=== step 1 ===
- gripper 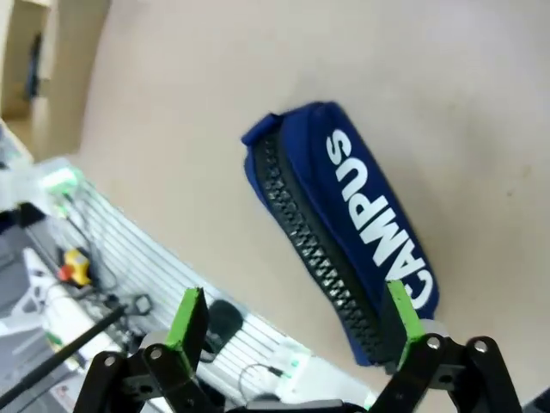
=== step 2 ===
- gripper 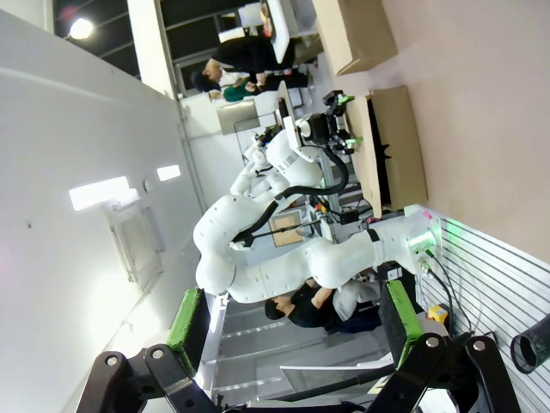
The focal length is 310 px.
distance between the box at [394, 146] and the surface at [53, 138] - 2333 millimetres
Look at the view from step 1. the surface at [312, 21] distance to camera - 219 millimetres
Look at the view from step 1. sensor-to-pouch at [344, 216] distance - 205 millimetres
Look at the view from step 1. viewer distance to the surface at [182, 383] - 80 millimetres
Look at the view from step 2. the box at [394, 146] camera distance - 571 millimetres
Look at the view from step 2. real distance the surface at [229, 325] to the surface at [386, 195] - 4595 millimetres
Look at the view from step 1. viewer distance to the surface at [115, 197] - 399 millimetres
